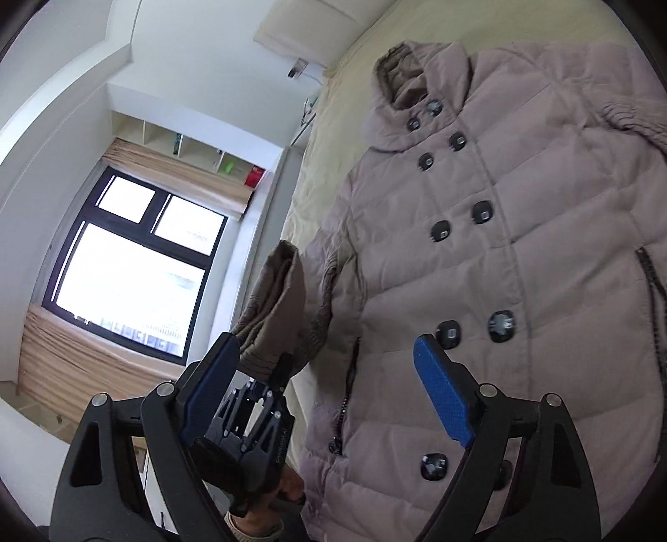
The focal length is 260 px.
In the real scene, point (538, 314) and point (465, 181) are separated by 17.3 cm, point to point.
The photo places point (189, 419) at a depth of 6.1 cm.
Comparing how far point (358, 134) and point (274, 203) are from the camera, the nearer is point (358, 134).
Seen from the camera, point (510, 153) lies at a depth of 20.5 cm.
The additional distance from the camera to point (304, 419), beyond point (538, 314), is 21.2 cm.
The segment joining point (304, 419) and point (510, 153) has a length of 45.3 cm.
